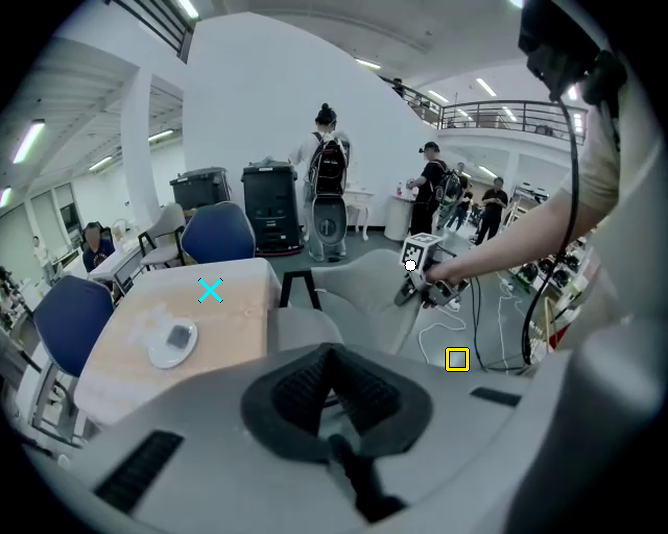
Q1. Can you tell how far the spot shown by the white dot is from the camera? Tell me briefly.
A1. Depth: 0.34 metres.

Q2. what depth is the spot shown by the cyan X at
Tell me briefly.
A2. The spot shown by the cyan X sits about 0.46 metres away.

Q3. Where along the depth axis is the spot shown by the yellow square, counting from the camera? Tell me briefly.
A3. Approximately 0.89 metres.

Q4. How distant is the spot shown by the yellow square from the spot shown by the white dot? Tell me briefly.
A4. approx 1.18 metres

